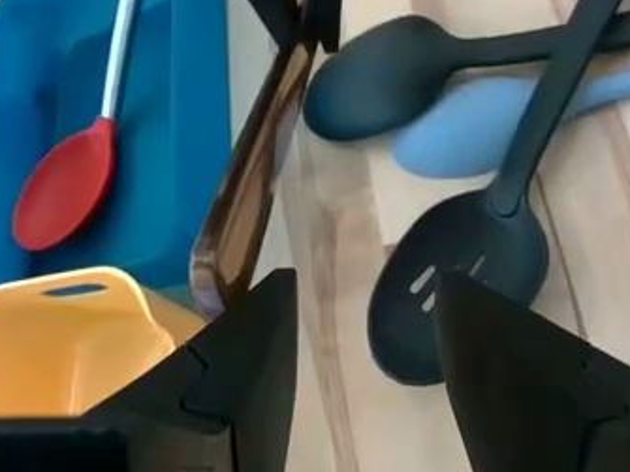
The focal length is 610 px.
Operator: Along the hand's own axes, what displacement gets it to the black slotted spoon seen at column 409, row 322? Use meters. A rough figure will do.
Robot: Right 0.04 m, down 0.10 m, forward 0.15 m
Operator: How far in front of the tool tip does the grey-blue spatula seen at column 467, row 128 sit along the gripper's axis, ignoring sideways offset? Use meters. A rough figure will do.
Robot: 0.21 m
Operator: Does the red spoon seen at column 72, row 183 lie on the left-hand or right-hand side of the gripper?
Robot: Left
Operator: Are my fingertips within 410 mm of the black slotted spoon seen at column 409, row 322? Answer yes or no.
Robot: Yes
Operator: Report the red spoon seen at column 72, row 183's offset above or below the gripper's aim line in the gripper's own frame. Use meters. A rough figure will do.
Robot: Down 0.09 m
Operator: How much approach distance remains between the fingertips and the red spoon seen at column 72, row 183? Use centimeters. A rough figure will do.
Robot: 31 cm
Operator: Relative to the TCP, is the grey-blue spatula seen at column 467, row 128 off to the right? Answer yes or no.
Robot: Yes
